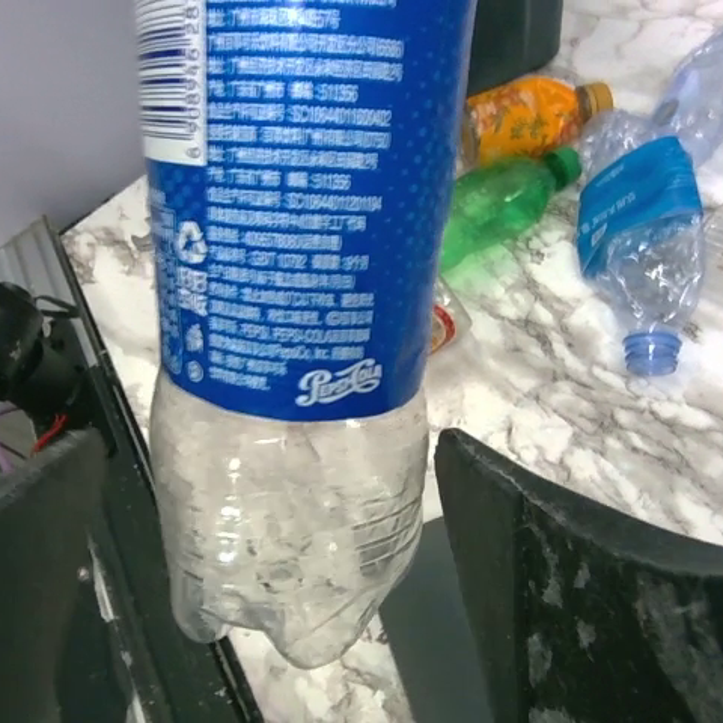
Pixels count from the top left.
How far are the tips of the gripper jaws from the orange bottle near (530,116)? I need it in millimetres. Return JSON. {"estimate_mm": 437}
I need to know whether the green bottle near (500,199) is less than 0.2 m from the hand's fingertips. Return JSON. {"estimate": false}
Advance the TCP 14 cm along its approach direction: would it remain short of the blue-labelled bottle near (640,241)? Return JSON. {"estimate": true}
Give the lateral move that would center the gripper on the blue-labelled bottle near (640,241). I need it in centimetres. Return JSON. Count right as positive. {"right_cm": 23.7}
